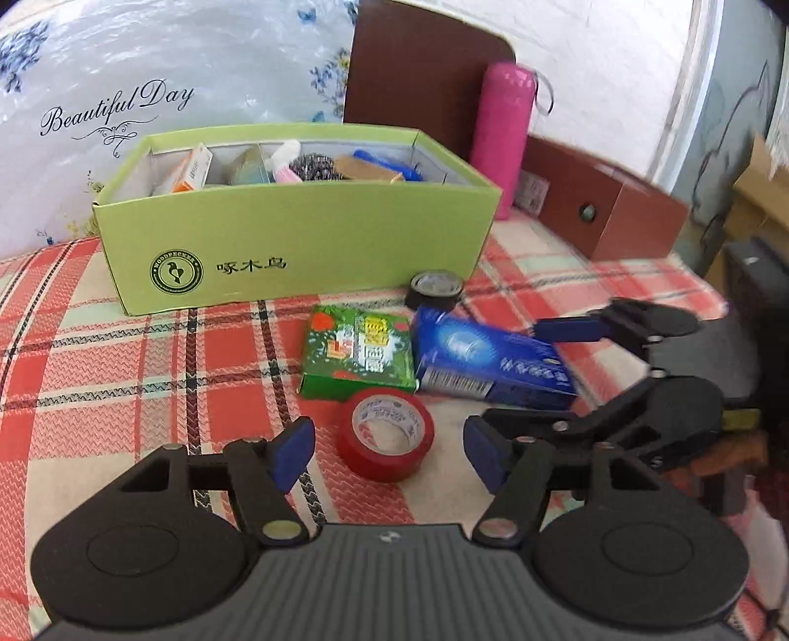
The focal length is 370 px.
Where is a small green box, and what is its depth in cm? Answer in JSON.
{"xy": [354, 350], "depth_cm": 20.7}
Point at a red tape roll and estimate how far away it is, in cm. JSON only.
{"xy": [393, 406], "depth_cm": 18.9}
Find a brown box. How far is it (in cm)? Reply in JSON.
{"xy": [631, 219], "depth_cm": 37.7}
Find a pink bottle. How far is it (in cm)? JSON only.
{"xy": [508, 85], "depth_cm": 32.8}
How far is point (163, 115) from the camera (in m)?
0.258
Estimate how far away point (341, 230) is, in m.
0.231
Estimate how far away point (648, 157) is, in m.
0.588
